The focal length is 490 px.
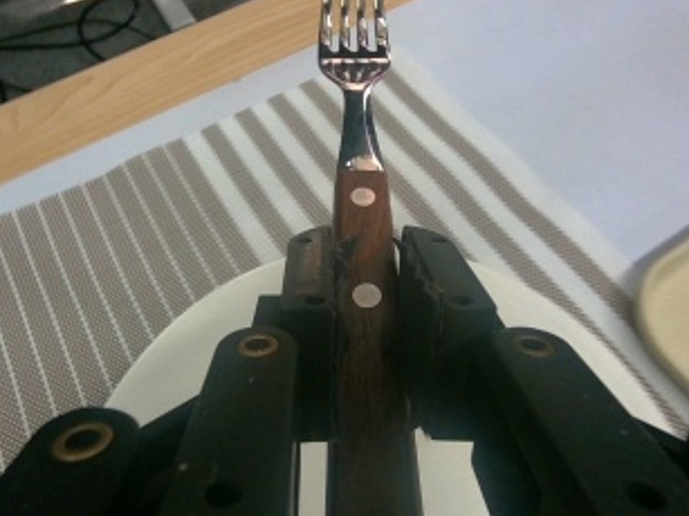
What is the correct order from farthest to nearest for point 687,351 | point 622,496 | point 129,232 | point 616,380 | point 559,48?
point 559,48 → point 129,232 → point 687,351 → point 616,380 → point 622,496

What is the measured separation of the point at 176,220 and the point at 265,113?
0.288 ft

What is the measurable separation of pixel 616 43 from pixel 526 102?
81 millimetres

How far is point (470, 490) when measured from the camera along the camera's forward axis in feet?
0.62

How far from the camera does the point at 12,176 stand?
0.30 metres

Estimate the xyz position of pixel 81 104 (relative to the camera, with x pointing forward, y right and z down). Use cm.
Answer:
(33.0, -18.4, -10.8)

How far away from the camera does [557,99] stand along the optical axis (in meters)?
0.29

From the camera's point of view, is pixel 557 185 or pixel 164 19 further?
pixel 164 19

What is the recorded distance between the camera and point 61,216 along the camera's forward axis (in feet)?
0.85

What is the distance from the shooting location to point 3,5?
4.447 ft

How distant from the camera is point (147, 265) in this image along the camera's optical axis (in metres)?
0.24

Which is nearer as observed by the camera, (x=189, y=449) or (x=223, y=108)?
(x=189, y=449)

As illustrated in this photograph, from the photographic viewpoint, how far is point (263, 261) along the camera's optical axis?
0.804 feet

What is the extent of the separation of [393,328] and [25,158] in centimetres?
32.0

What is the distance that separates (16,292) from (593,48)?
1.198 feet

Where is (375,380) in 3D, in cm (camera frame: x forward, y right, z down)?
(8.5, 0.5, 2.1)

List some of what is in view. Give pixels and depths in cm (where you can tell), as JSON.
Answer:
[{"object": "striped placemat", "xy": [124, 243], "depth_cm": 25.2}, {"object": "fork", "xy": [355, 153]}]

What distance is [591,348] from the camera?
0.612ft
